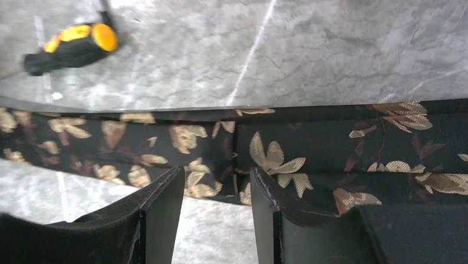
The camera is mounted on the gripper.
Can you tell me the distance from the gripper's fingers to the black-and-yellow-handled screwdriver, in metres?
0.120 meters
